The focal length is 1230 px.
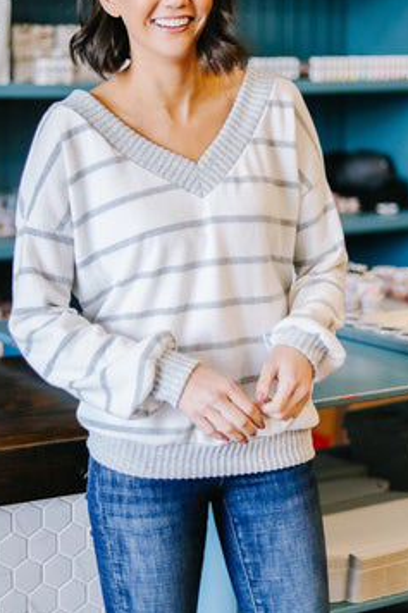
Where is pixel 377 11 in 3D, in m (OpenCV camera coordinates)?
(0.65, -1.11, 4.58)

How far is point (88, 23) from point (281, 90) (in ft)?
0.94

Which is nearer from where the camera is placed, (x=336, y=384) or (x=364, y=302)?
(x=336, y=384)

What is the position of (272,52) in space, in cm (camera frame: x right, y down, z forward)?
(26, -96, 458)

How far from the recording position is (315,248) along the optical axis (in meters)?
1.67

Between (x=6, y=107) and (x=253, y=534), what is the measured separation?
2835 mm

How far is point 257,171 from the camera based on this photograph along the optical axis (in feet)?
5.16

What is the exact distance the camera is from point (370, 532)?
2305 mm

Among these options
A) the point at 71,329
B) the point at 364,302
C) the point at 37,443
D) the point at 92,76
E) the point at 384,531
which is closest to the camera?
the point at 71,329

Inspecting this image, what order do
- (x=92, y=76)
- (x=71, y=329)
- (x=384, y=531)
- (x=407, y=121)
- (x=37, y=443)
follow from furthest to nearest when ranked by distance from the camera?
(x=407, y=121), (x=92, y=76), (x=384, y=531), (x=37, y=443), (x=71, y=329)

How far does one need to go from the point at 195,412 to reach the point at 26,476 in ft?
1.75

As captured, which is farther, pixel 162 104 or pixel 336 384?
pixel 336 384

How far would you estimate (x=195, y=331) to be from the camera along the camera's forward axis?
4.96 feet

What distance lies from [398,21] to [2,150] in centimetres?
154

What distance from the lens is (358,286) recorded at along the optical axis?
9.06 ft

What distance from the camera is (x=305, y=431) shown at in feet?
5.24

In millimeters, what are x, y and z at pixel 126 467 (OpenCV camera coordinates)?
(-96, 198, 1527)

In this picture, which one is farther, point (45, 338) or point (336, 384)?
point (336, 384)

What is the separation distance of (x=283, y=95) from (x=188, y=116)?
0.43 feet

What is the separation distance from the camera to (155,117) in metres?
1.60

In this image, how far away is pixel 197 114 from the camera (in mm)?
1630

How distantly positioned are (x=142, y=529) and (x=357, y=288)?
135 centimetres

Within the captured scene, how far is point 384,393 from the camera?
2.08 m
